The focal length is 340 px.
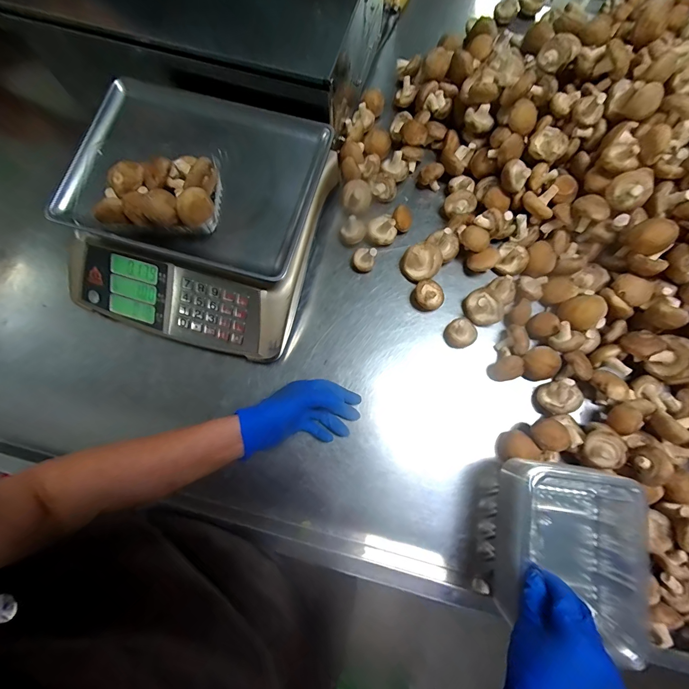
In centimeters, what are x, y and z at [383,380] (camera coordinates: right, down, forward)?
(6.0, 5.4, 51.7)

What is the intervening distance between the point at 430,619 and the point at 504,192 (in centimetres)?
118.5

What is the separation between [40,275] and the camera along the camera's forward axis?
1386mm

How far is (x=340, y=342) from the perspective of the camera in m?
0.529

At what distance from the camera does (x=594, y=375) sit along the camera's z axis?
47.6 centimetres

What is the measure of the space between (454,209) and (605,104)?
25.5 centimetres

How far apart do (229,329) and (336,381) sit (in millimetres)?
175

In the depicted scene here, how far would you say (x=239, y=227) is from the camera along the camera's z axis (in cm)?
46.2

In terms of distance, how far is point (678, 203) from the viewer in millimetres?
479

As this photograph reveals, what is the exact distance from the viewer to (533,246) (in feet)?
1.743

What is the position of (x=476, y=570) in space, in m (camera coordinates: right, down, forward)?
(0.181, 0.309, 0.465)

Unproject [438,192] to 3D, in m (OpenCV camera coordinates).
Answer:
(0.162, -0.264, 0.590)

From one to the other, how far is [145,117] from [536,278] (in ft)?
2.127

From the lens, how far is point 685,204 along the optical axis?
1.550 feet

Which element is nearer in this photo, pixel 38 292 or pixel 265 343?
pixel 265 343

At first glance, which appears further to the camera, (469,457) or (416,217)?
(416,217)

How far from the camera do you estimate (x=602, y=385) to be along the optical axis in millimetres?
469

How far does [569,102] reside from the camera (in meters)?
0.514

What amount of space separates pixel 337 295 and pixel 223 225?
0.638 feet

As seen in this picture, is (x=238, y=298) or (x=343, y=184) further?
(x=343, y=184)

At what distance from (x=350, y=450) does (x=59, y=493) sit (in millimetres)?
329
